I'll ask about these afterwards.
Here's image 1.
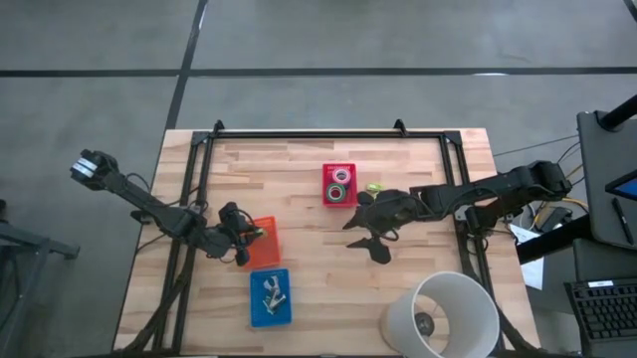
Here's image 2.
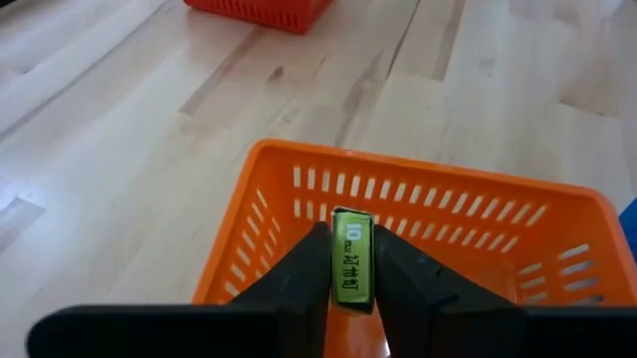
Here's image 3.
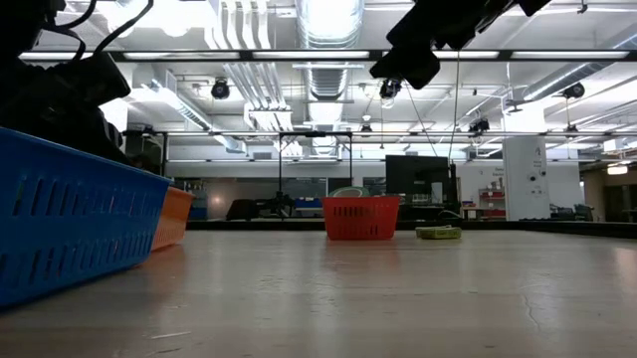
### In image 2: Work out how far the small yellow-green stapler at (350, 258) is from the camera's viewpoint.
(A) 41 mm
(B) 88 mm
B

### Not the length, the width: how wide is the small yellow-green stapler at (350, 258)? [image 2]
11 mm.

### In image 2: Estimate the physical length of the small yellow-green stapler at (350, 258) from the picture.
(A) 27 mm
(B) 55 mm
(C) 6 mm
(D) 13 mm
A

